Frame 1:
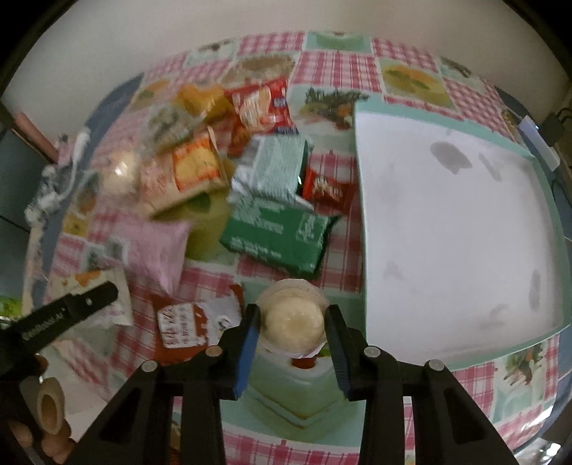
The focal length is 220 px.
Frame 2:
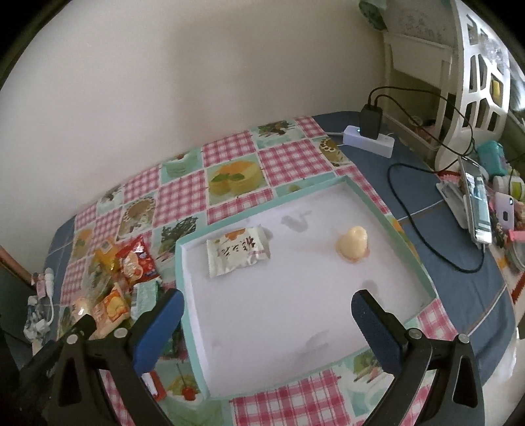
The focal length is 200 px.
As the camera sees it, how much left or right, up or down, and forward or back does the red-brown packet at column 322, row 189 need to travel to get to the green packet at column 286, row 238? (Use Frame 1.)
27 mm to the left, 38 mm down, 16 mm back
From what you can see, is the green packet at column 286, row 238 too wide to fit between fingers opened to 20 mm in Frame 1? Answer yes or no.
yes
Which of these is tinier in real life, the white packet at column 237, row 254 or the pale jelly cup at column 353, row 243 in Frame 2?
the pale jelly cup
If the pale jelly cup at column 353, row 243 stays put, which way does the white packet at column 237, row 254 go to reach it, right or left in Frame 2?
right
